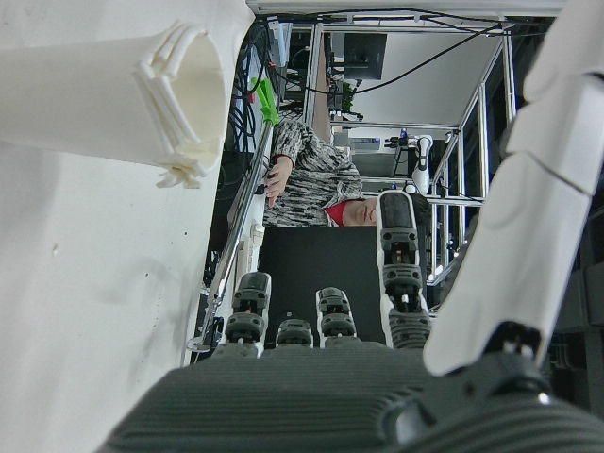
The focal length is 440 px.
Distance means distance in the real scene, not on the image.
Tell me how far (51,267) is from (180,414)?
25.2cm

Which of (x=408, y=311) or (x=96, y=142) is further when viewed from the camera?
(x=96, y=142)

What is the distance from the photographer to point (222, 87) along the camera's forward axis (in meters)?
0.250

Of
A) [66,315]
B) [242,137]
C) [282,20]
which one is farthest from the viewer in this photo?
[242,137]

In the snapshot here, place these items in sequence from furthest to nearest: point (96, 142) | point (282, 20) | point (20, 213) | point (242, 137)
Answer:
point (242, 137), point (282, 20), point (20, 213), point (96, 142)

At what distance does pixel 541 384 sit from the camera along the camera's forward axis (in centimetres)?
6.9

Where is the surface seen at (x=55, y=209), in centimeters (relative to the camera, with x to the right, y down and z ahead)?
(-16.0, -1.3, 28.3)

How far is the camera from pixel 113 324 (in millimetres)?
364

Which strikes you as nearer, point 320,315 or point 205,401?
point 205,401

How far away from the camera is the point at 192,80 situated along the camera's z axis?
242 millimetres

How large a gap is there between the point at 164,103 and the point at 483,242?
0.159m

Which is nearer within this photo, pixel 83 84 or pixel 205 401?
pixel 205 401

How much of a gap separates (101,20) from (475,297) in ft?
1.121

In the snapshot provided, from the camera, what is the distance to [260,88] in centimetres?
88.1

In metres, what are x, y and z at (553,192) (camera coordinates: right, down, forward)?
(0.043, -0.007, 0.075)

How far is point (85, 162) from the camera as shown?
0.313m

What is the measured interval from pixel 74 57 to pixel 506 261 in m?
0.215

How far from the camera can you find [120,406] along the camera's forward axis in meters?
0.381

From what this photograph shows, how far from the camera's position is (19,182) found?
25.0 centimetres

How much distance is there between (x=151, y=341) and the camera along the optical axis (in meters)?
0.435

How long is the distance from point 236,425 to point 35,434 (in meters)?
0.276

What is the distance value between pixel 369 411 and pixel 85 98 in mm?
193

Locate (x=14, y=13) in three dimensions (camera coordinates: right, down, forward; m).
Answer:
(-0.158, -0.119, 0.238)
